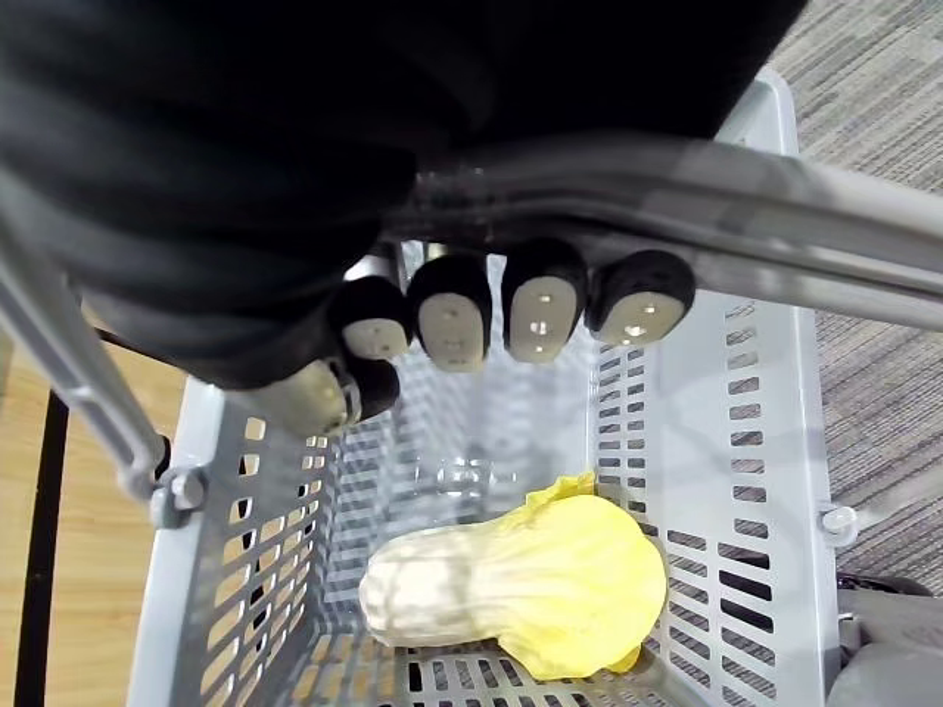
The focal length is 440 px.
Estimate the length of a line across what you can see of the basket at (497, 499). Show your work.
Real size ~ 23.3 cm
Edge pixels: (208, 499), (827, 499)
Apparent size = 827 - 208 = 619 px
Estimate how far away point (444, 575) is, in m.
0.28
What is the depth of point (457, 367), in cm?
10.4
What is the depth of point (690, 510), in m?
0.25
